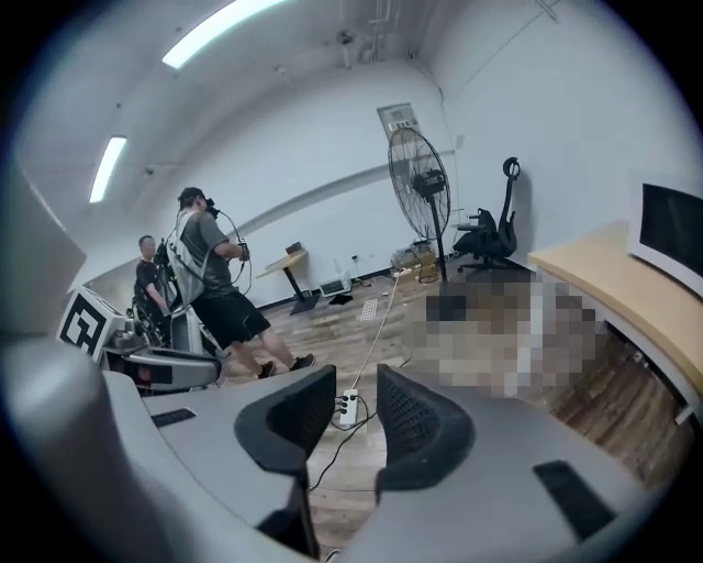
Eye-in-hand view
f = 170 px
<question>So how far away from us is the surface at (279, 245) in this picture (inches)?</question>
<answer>Roughly 101 in</answer>
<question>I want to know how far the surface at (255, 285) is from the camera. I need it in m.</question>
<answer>Roughly 2.93 m</answer>
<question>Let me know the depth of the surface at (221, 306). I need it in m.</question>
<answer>Roughly 0.92 m</answer>
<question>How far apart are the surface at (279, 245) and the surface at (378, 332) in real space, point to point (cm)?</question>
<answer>Roughly 208 cm</answer>
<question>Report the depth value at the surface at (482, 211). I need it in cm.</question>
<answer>Roughly 159 cm</answer>
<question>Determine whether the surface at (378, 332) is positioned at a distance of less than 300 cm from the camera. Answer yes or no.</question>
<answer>Yes</answer>
